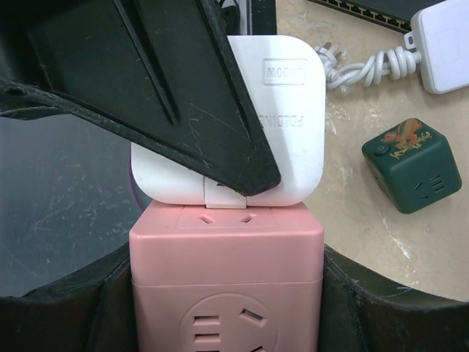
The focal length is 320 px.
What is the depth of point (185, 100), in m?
0.092
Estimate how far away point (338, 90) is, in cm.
36.1
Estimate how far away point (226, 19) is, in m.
0.418
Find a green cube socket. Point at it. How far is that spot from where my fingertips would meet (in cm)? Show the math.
Where the fingertips would meet: pixel (229, 236), depth ≈ 14.8 cm
Green cube socket: pixel (407, 154), depth ≈ 25.8 cm
Forward = object depth − fingertip depth = 25.8 − 14.8 = 11.0 cm
Right of the fingertips ≈ 14.4 cm
Down from the fingertips ≈ -4.7 cm
Distance = √(forward² + right² + down²) = √(11.0² + 14.4² + (-4.7)²) = 18.7 cm
